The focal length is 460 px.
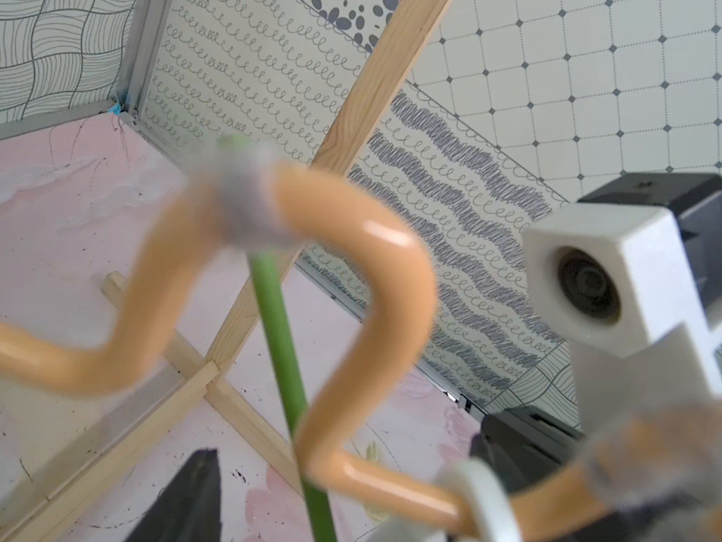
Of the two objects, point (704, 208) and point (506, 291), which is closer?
point (704, 208)

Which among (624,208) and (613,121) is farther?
(613,121)

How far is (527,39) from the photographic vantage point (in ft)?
1.540

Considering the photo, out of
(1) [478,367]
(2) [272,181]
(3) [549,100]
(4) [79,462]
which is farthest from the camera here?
(1) [478,367]

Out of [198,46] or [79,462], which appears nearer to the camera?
[79,462]

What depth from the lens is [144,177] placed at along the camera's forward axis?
0.586 metres

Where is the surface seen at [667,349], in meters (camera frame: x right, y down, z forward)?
(0.077, 0.018, 0.123)

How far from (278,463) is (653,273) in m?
0.392

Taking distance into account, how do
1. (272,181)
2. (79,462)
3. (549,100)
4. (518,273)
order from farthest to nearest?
(518,273) → (549,100) → (79,462) → (272,181)

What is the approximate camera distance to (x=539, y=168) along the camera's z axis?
52.6cm

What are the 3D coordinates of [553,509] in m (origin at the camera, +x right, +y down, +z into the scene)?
(0.031, 0.035, 0.081)

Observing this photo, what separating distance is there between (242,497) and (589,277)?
1.241ft

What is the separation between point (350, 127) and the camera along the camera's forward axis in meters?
0.282

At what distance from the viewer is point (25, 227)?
458 mm

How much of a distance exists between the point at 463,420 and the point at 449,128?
1.110ft

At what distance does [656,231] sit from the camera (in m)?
0.112

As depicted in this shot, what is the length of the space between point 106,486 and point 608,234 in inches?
14.40

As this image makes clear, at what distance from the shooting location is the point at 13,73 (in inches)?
19.87

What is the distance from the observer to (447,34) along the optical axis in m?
0.496

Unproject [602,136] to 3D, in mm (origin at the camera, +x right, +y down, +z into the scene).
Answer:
(254, -135, 488)

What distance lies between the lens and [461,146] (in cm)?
54.8

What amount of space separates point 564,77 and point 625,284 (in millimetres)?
437

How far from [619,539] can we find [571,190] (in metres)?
0.462
